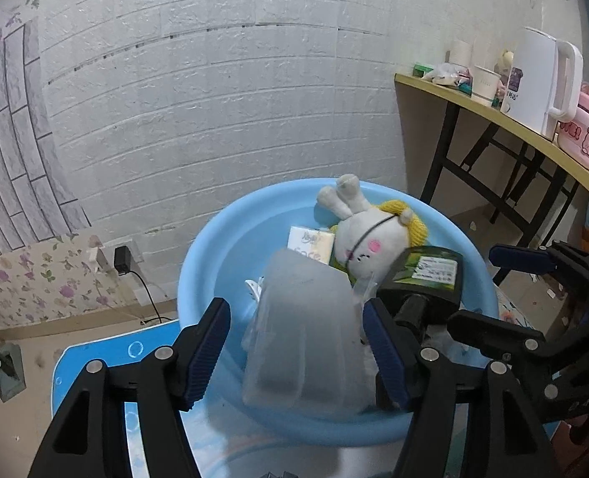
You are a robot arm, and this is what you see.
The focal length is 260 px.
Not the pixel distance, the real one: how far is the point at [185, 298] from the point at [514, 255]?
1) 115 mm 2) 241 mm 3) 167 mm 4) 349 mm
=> 2)
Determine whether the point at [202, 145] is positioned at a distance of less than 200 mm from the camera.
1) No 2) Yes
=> 1)
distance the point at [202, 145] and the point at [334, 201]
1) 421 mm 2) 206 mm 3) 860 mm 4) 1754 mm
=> 1)
